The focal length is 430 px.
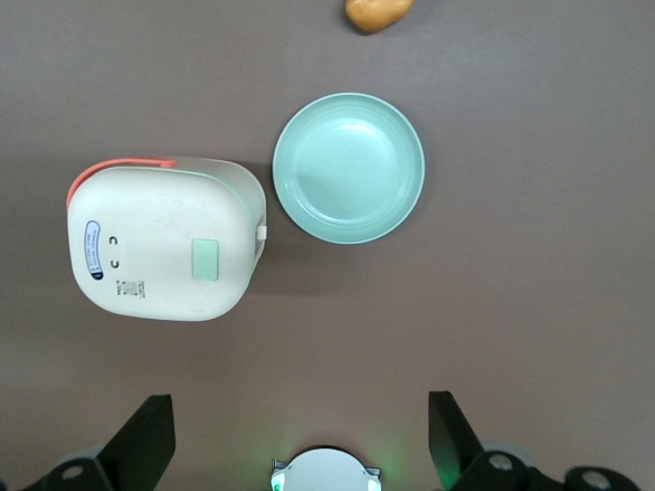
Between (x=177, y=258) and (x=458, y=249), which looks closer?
(x=177, y=258)

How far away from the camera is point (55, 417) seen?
2.401 feet

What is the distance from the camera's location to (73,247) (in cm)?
44.1

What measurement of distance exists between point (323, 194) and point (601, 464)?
0.663 metres

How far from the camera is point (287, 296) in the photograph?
25.62 inches

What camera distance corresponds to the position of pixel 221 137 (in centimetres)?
58.2

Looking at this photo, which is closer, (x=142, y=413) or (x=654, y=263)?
(x=142, y=413)

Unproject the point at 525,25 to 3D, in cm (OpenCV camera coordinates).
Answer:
(24.8, -27.6, 52.8)

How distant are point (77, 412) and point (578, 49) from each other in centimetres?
92.9

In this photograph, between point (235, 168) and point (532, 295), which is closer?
point (235, 168)

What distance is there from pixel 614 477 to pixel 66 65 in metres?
0.681

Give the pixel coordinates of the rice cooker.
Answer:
[167, 239]

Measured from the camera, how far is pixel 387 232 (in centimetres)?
59.0

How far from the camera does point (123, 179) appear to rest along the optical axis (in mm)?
426

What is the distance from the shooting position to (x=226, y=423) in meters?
0.724

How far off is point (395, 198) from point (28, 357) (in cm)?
63.5

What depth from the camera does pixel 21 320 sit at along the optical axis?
67.7 cm

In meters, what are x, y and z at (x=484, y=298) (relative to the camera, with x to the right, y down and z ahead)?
(0.235, 0.079, 0.641)
